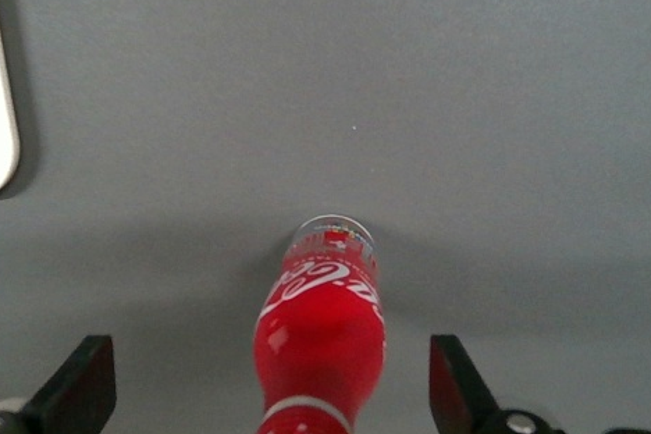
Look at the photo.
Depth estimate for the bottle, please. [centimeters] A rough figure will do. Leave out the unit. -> 17
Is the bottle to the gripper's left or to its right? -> right
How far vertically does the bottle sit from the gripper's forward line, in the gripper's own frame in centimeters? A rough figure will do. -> 1 down
